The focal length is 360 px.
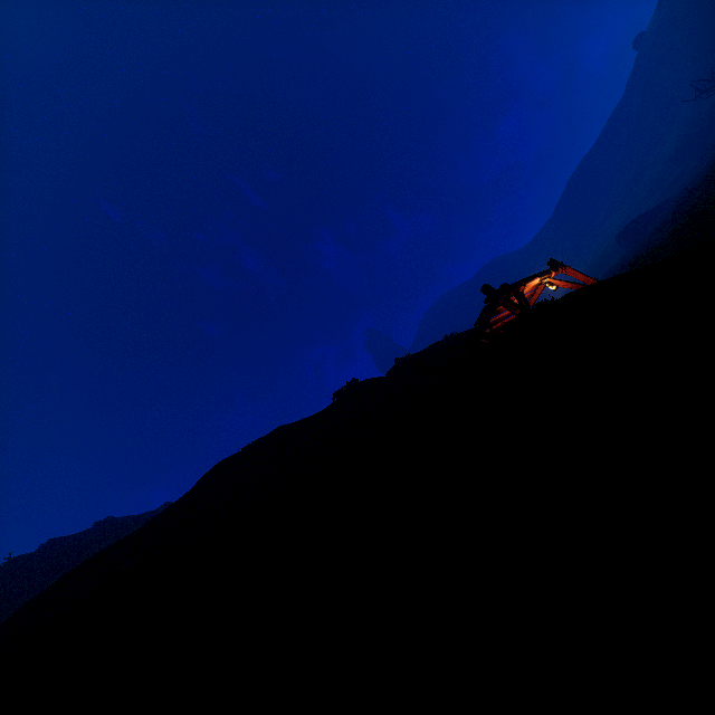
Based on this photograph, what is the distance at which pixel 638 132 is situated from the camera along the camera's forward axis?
78250mm

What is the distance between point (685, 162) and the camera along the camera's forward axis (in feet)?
171

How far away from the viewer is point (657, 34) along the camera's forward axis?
6469 cm

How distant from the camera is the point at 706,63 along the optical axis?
52.6 meters

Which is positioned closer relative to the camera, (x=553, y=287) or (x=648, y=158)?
(x=553, y=287)

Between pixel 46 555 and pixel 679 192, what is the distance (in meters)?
69.8

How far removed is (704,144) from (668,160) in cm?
736

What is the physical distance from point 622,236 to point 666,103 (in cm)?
4127

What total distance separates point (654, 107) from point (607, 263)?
42.6m

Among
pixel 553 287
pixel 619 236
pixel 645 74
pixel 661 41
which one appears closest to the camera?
pixel 553 287

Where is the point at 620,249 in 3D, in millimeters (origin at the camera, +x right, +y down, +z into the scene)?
(40362, -16539, 54844)

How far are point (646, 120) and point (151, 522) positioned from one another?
107286 millimetres

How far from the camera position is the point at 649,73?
70188 mm

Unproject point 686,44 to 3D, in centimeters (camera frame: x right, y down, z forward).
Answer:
(5229, -4980, 5681)

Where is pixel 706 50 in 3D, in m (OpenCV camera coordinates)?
(50.54, -44.39, 51.75)

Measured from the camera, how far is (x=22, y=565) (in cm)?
2536

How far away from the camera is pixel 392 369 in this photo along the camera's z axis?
1633cm

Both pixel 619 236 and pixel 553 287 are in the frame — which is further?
pixel 619 236

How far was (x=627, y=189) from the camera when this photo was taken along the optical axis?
244 ft

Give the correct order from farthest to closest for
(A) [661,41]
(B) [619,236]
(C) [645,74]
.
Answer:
(C) [645,74], (A) [661,41], (B) [619,236]

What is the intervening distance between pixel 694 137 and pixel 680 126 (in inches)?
407

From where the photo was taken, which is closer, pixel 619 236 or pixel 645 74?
pixel 619 236

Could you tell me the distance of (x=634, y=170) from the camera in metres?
74.6
